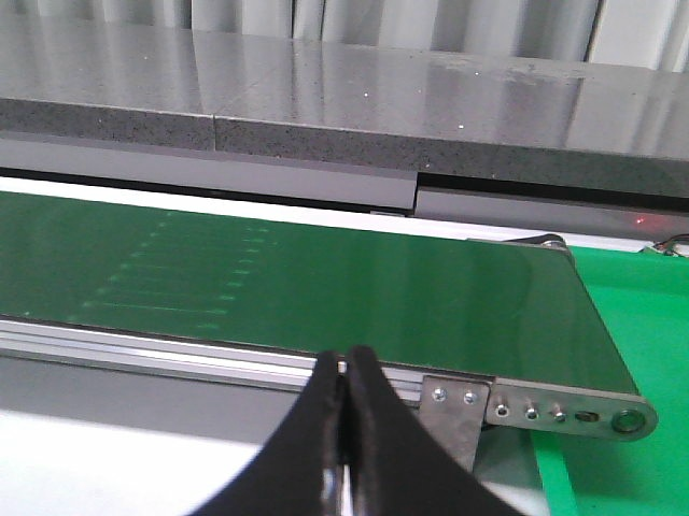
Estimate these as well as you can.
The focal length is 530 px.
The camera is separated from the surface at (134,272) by 33.5 cm.
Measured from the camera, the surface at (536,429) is 27.1 cm away.
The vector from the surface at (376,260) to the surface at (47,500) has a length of 23.1 cm.
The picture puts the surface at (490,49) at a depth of 108.9 cm.
